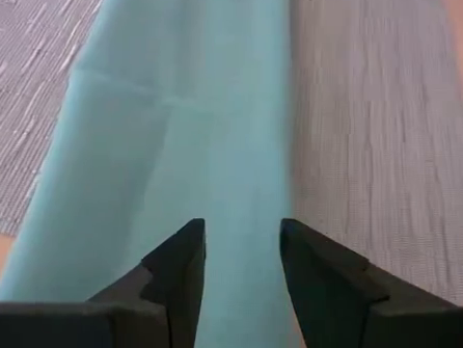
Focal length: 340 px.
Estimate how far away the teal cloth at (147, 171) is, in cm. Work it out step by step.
Actual size: about 12.5 cm
Endpoints: (42, 171), (287, 171)
Size in pixels = 287 - 42 = 245 px
Distance = focal length * actual size / size in pixels = 340 * 12.5 / 245 = 17.3 cm
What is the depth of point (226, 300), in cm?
15.1
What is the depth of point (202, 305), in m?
0.15
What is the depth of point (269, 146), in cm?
18.6
